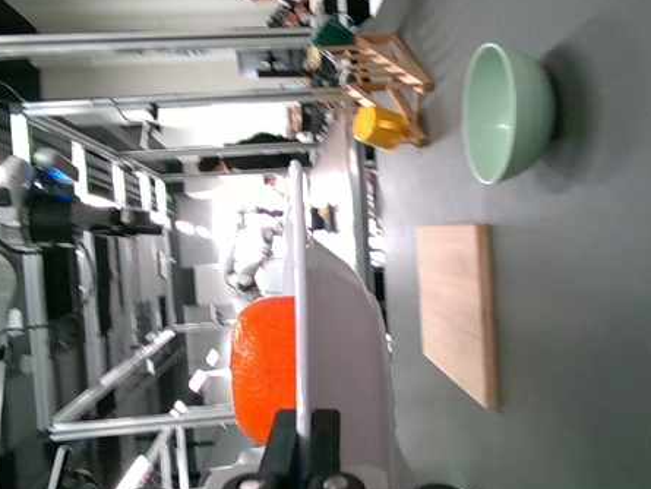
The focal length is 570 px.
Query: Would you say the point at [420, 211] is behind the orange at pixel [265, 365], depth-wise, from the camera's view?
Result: Yes.
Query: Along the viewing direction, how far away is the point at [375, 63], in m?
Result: Approx. 1.067 m.
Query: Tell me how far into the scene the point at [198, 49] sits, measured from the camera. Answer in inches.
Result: Approx. 56.5 in.
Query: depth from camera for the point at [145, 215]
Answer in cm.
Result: Approx. 87.4 cm.
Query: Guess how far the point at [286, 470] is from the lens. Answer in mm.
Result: Approx. 128 mm.
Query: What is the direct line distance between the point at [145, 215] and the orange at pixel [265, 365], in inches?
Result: Approx. 28.1 in.
